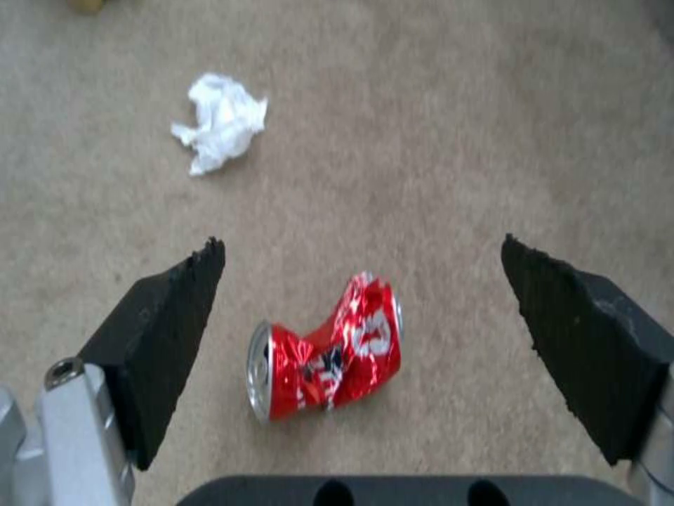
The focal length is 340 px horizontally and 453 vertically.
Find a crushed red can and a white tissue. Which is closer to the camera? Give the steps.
Crushed red can: pixel (329, 352), depth ~ 27.1 cm
White tissue: pixel (218, 119), depth ~ 35.6 cm
Comparison: 27.1 < 35.6
Closer to the camera: crushed red can
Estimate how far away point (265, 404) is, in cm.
24.3
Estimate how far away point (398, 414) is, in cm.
29.0
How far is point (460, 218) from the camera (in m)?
0.387
